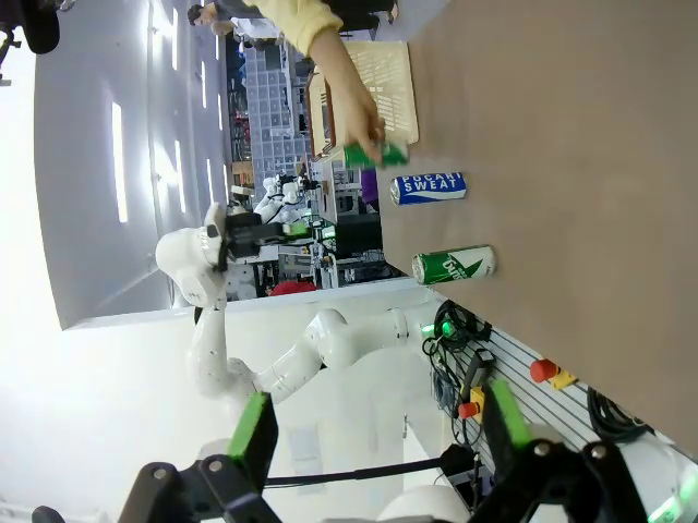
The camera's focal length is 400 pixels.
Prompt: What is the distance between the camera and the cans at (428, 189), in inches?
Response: 27.1 in

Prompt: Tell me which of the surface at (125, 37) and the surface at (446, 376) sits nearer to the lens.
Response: the surface at (446, 376)

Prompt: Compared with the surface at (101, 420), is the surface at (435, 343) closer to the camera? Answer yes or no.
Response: yes

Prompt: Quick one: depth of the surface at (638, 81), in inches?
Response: 11.2 in

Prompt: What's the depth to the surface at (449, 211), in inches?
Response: 30.7 in

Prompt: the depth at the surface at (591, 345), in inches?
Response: 16.4 in

